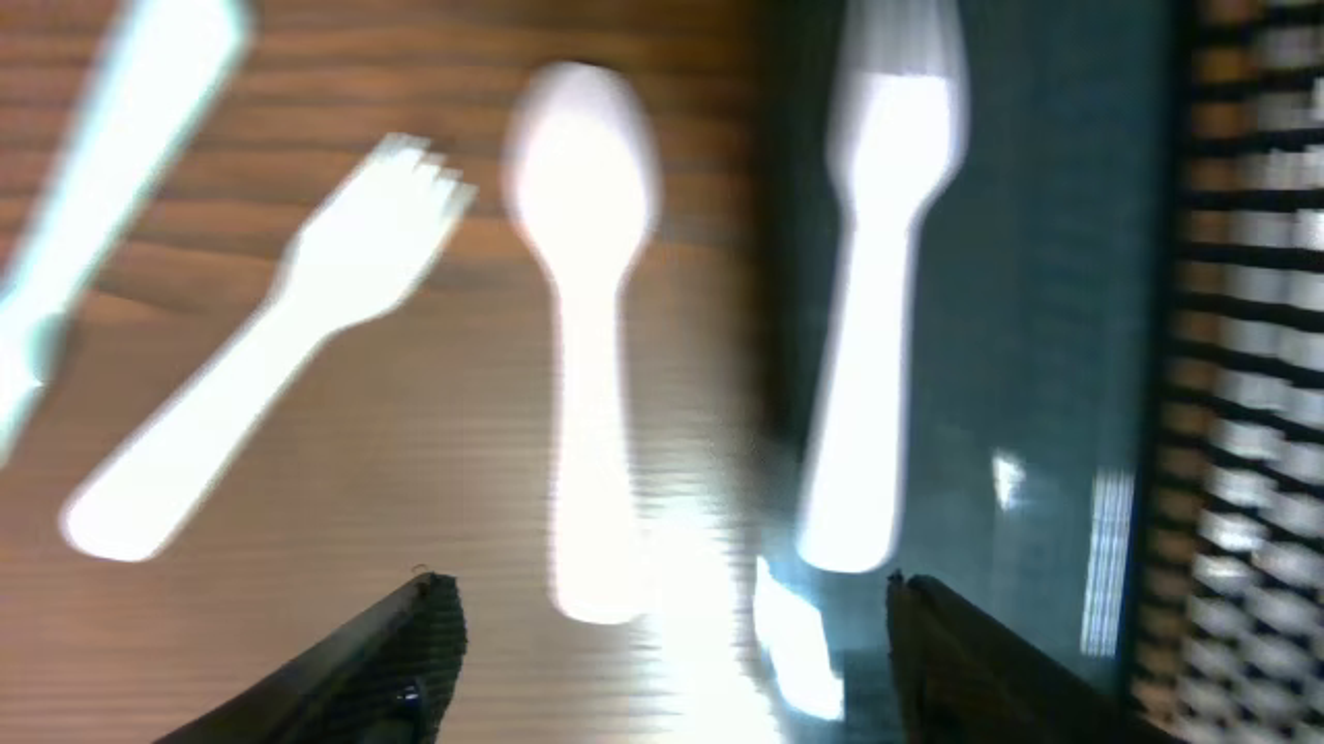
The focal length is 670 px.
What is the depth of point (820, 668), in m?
0.22
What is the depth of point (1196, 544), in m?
0.18
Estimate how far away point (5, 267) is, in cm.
18.2
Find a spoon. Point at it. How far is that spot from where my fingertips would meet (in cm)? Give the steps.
Where the fingertips would meet: pixel (659, 610), depth ≈ 9.5 cm
Spoon: pixel (582, 172), depth ≈ 17.5 cm
Ahead = object depth - fingertip depth = 17.5 - 9.5 = 8.0 cm
Right of the fingertips ≈ -2.1 cm
Down from the fingertips ≈ -8.6 cm
Distance = sqrt(ahead^2 + right^2 + down^2) = sqrt(8.0^2 + (-2.1)^2 + (-8.6)^2) = 11.9 cm
